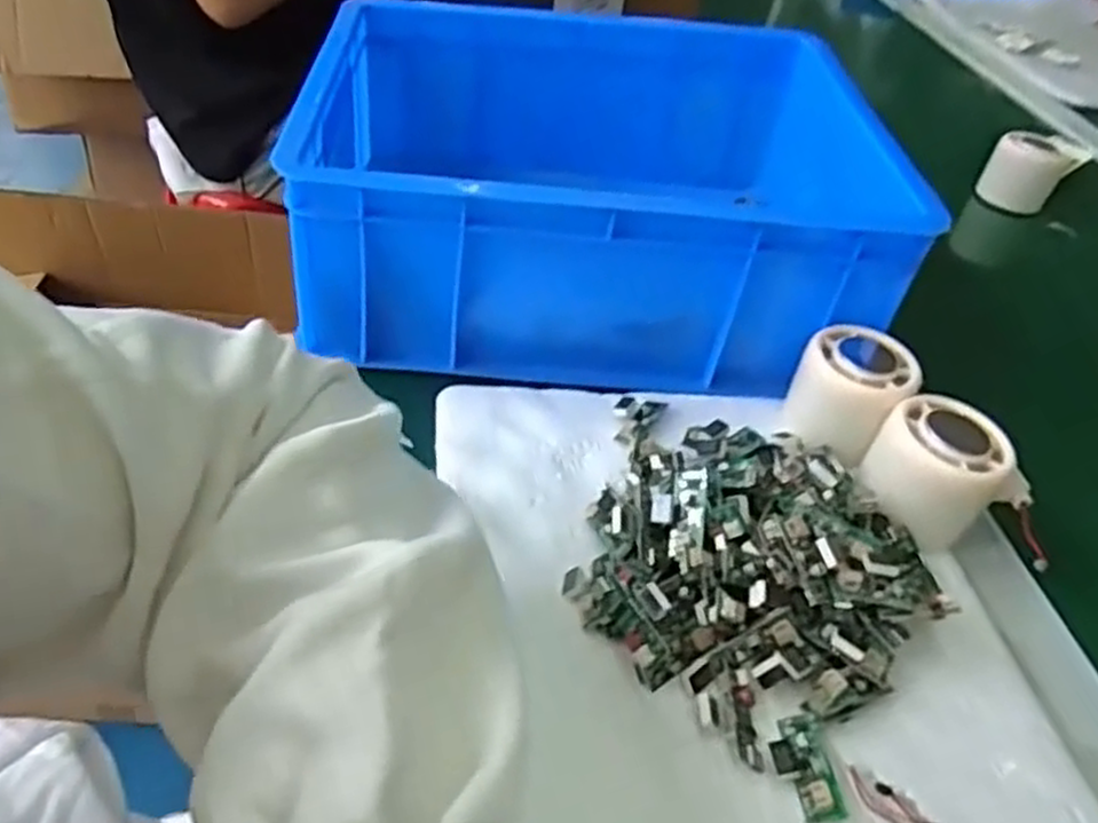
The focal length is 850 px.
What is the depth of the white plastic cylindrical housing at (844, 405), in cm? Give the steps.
Opposite edges: (884, 332), (809, 445)
True size ~ 7.1 cm
Size in the image = sqrt((884 - 809)**2 + (445 - 332)**2) = 136 px
Distance from the camera = focal length * true size / size in the image = 850 * 7.1 / 136 = 44.4 cm
